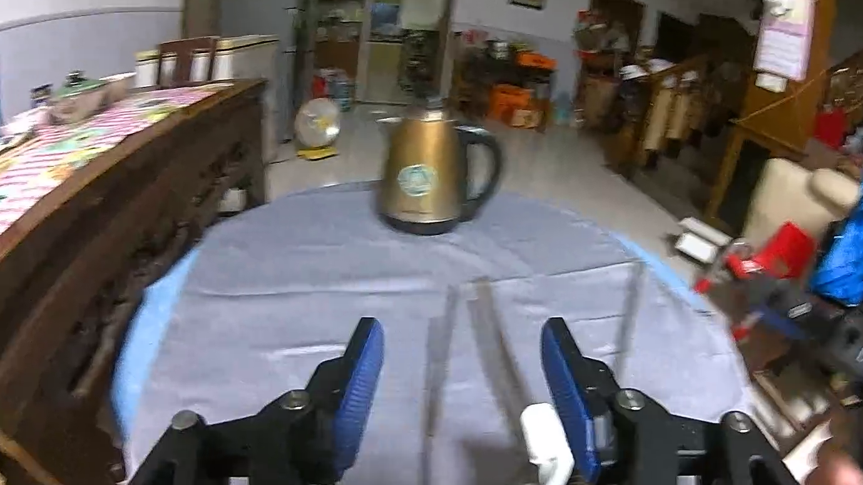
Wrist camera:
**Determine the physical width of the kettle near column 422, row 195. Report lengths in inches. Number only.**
8.0

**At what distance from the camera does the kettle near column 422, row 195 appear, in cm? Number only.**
63.5

